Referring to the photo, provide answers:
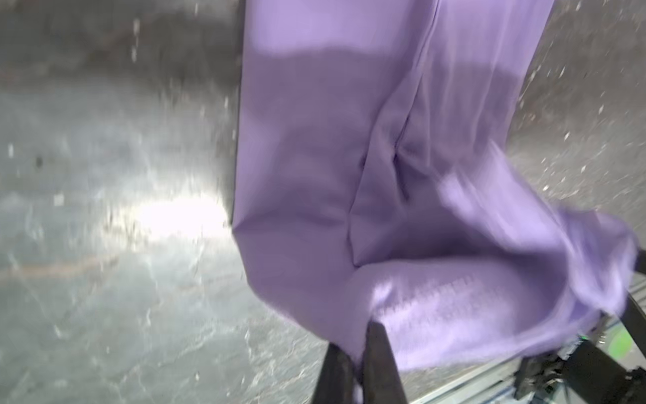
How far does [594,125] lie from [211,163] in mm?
338

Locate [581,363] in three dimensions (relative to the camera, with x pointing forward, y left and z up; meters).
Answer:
(0.415, -0.324, -0.186)

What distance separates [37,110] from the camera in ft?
0.425

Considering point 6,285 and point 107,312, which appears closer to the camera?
point 6,285

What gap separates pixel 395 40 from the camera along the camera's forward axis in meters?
0.167

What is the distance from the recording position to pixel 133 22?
12.8 cm

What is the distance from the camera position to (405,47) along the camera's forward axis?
0.170 m

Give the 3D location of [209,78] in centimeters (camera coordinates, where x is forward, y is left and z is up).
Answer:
(14.5, 4.8, 5.0)

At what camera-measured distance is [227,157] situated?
0.164 metres

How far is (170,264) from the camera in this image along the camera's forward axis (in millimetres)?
176

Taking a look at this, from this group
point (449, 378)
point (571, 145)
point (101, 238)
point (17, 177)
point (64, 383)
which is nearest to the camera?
point (17, 177)

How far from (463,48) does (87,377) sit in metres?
0.254

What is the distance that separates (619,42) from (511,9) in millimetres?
156

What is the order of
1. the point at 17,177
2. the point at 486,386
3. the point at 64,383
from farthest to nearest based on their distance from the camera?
the point at 486,386
the point at 64,383
the point at 17,177

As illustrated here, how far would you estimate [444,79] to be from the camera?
18.9cm

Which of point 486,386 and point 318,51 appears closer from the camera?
point 318,51

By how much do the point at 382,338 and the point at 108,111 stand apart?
0.128 meters

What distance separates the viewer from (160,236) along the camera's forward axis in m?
0.168

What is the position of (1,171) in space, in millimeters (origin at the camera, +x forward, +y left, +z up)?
(134, 114, 11)

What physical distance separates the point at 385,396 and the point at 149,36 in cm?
13.8

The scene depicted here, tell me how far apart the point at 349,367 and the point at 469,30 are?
0.185 m

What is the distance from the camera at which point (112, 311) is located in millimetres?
175
